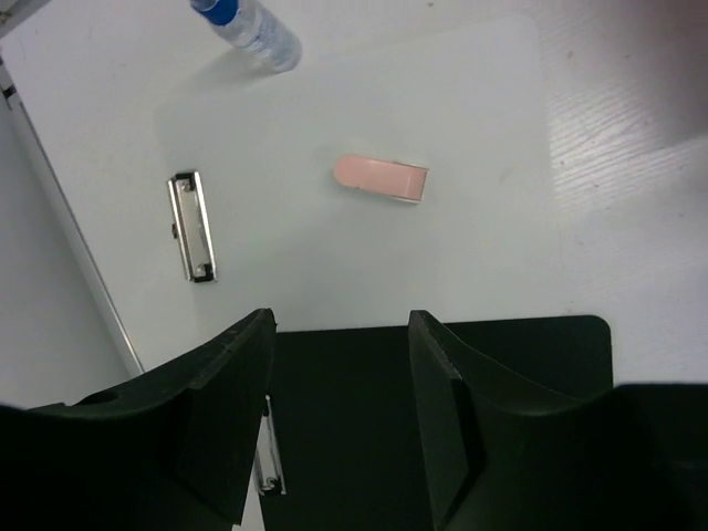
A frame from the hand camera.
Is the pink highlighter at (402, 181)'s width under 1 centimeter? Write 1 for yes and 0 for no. 0
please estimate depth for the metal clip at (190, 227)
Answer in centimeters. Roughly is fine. 38 centimeters, roughly.
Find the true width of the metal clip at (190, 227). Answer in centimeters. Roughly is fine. I'd put it at 3 centimeters.
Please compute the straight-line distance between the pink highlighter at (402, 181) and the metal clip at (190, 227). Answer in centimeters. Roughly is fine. It comes to 19 centimeters.
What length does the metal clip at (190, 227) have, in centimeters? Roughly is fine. It comes to about 10 centimeters.
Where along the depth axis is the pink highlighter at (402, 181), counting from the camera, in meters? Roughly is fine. 0.30 meters.
